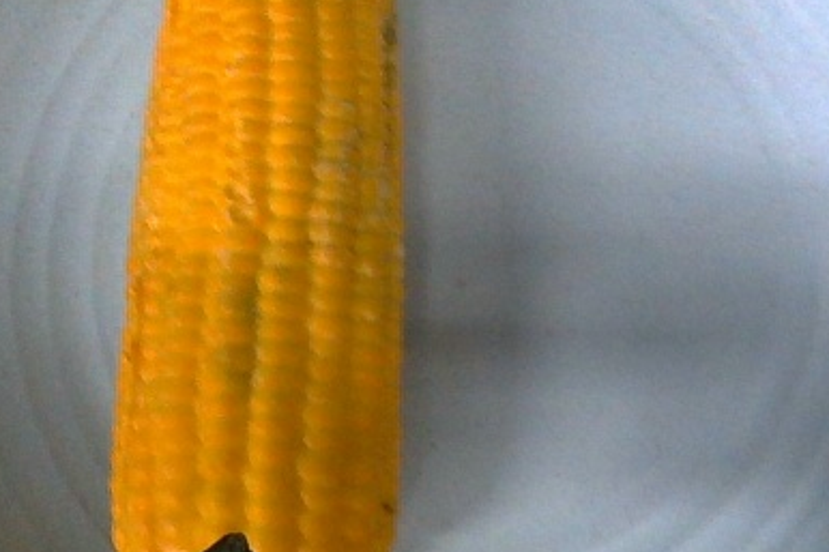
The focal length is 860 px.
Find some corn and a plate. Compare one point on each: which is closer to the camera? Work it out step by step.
Corn: at (260, 357), depth ≈ 13.9 cm
Plate: at (714, 254), depth ≈ 18.8 cm
Comparison: 13.9 < 18.8
Closer to the camera: corn
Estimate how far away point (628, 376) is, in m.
0.183
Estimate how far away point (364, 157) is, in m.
0.152
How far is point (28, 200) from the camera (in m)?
0.176
